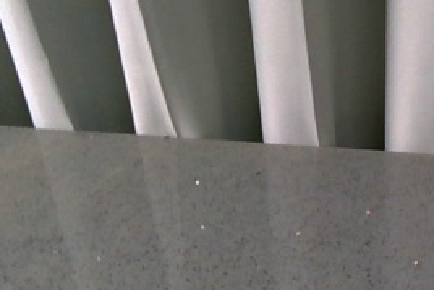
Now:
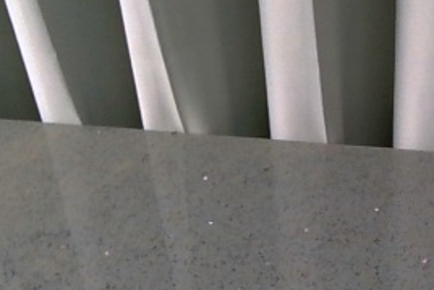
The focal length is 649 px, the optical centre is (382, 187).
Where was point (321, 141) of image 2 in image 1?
[313, 145]
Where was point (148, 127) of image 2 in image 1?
[140, 132]
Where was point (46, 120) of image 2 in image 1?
[38, 126]
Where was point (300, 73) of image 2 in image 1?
[291, 77]
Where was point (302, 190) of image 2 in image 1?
[293, 193]
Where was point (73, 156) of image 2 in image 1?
[66, 161]
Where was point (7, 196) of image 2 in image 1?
out of view
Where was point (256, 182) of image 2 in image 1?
[248, 185]
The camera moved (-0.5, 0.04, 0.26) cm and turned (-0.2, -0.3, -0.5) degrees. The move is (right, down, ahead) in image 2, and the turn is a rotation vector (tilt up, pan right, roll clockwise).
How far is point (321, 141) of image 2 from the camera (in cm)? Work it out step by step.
In image 1: (313, 145)
Lens distortion: small
Corrected for the turn = (313, 145) rotated by (0.2, 0.3, 0.5) degrees = (317, 142)
Shift in x = 317 − 321 = -4 px, too small to triangulate
Depth ≈ 67.1 cm
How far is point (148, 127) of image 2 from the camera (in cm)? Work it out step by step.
In image 1: (140, 132)
Lens distortion: small
Corrected for the turn = (140, 132) rotated by (0.2, 0.3, 0.5) degrees = (144, 128)
Shift in x = 144 − 148 = -4 px, too small to triangulate
Depth ≈ 68.9 cm
